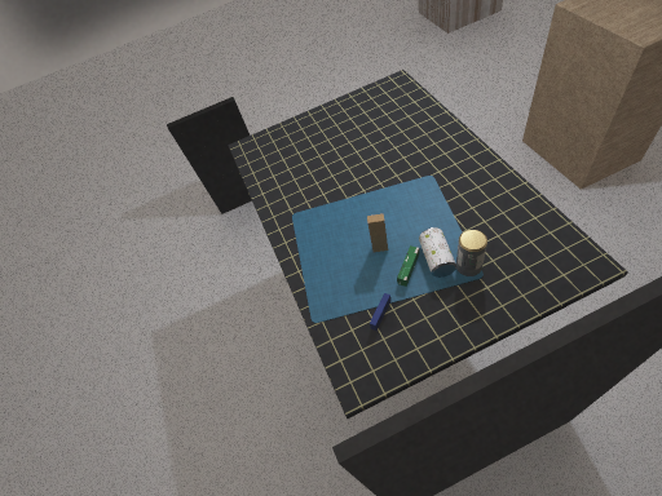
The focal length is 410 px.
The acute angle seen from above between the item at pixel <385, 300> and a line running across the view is 62 deg.
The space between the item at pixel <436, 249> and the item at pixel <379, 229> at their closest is 8.6 centimetres.
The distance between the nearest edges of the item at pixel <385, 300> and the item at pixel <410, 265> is 5.1 centimetres.
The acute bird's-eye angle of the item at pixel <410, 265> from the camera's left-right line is 65 deg.
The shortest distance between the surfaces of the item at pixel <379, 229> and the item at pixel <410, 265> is 6.1 centimetres.
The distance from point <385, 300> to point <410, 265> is 12.0 centimetres.
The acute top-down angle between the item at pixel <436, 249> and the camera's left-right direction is 81 deg.
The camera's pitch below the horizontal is 53 deg.
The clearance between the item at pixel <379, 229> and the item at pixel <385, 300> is 15.1 centimetres.
